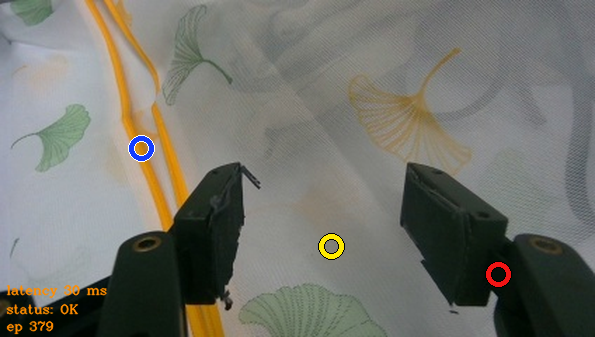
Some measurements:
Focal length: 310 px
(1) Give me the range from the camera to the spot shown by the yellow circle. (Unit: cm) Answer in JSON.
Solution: {"value_cm": 14}
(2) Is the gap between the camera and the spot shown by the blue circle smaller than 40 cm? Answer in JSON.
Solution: {"value": true}
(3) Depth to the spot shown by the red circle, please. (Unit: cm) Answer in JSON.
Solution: {"value_cm": 7}
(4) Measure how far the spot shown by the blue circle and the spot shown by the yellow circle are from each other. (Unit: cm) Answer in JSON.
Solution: {"value_cm": 13}
